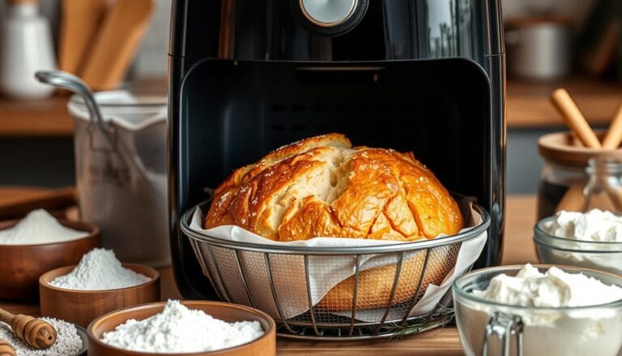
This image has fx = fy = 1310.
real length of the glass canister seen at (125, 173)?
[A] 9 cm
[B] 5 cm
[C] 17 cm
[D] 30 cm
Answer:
C
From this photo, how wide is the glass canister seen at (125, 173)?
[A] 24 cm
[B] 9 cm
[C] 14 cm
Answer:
B
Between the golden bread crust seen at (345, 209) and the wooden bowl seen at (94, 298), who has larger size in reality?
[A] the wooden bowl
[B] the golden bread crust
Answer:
B
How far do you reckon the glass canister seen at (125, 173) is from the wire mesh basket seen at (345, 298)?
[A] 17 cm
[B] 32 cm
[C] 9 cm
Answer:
B
